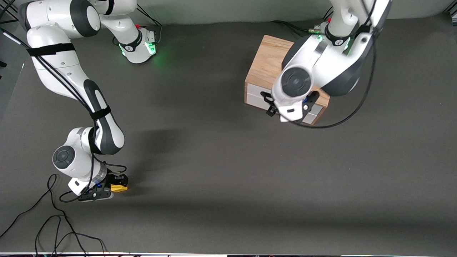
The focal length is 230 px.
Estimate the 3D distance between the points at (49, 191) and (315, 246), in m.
1.167
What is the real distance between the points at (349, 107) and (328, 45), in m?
0.679
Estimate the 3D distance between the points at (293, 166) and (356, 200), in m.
0.287
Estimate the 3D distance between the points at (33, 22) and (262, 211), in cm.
100.3
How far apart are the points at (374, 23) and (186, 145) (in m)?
0.837
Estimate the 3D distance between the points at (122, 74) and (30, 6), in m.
0.593
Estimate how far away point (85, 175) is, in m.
0.760
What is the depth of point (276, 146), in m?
1.072
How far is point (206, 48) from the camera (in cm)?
126.9
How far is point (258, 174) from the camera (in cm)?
103.2
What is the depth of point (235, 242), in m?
0.941
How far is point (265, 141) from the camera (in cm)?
108.6
